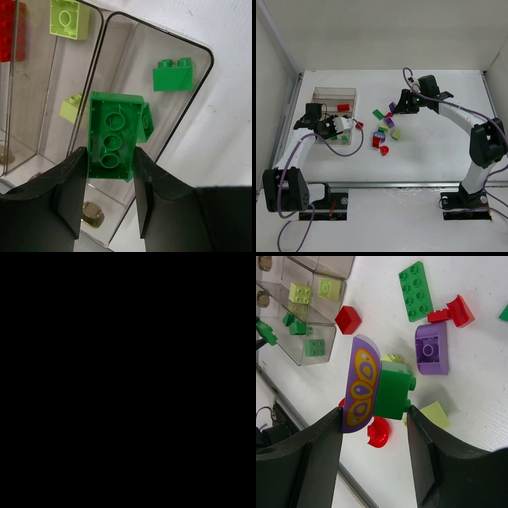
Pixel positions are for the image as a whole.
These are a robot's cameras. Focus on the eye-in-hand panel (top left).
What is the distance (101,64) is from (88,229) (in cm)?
19.7

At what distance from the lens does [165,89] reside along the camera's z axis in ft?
0.562

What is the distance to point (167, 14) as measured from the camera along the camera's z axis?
0.589ft

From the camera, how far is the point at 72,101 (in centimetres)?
21.2

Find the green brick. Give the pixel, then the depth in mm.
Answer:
(113, 134), 125 mm

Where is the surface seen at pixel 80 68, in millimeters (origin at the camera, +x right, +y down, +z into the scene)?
(-51, -64, 228)

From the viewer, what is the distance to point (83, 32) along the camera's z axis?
7.69 inches

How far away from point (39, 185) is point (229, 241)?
69 millimetres

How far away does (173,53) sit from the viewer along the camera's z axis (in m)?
0.189

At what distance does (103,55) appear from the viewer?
0.212 metres

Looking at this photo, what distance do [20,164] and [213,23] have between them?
280 mm

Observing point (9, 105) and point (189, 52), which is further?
point (9, 105)

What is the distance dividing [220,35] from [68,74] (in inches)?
6.24

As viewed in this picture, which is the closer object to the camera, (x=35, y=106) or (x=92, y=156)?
(x=92, y=156)

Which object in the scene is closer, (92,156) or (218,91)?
(92,156)

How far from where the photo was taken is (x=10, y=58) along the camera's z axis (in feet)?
0.759

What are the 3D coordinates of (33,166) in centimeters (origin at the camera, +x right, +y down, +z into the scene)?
(-13.3, 5.8, 28.9)

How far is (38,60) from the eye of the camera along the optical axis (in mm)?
245
